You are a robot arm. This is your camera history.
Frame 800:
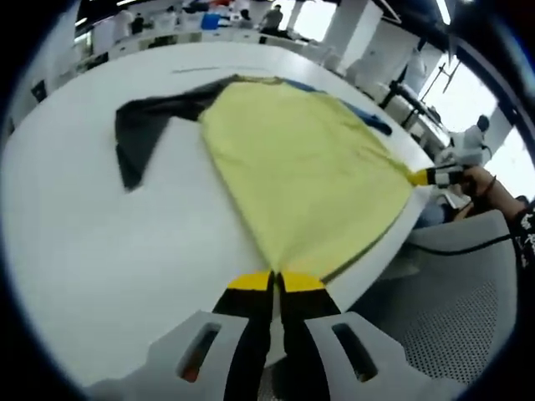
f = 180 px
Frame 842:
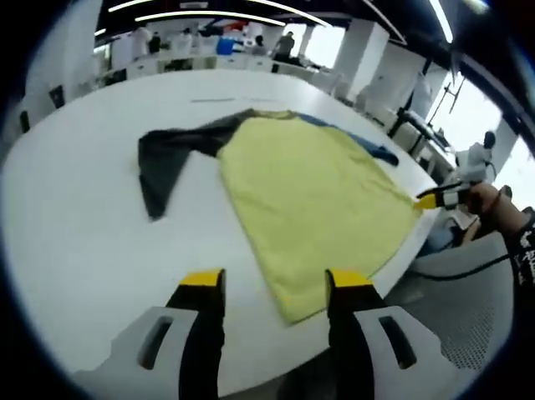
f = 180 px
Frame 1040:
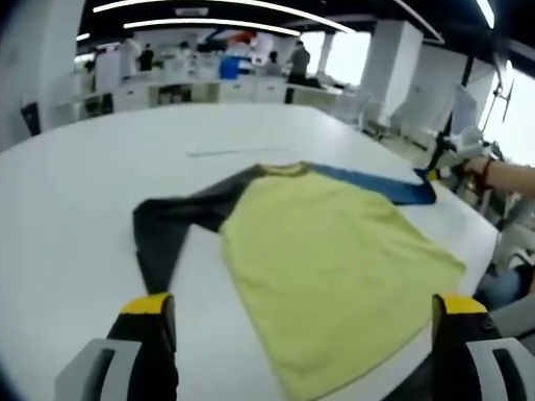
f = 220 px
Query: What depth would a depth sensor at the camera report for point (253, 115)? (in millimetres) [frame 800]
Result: 256 mm.
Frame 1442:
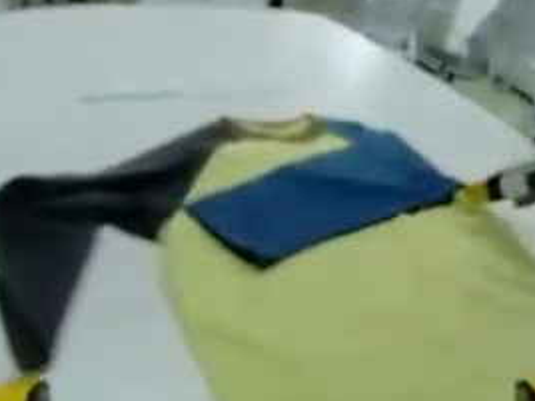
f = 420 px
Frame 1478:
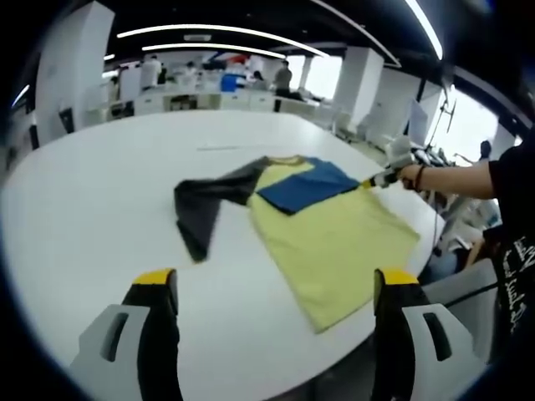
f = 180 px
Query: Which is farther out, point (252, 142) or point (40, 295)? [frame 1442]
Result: Point (252, 142).
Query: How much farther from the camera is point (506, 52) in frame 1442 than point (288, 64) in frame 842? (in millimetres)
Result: 1832 mm.
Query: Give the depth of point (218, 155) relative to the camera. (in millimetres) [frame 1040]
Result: 541 mm.
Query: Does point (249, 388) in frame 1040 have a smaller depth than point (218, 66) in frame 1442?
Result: Yes.
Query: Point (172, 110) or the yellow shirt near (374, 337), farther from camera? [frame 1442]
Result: Point (172, 110).
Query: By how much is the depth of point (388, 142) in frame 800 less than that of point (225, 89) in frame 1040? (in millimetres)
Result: 1783 mm.
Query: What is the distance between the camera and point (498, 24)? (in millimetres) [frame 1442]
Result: 3847 mm.
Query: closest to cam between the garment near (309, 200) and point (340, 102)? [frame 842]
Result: The garment near (309, 200).
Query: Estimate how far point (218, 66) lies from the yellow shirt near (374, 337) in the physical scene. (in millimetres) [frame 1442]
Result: 539 mm.
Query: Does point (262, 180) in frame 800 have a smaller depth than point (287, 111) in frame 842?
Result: Yes.
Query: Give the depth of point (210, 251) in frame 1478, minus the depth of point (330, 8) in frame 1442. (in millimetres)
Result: -2663 mm.
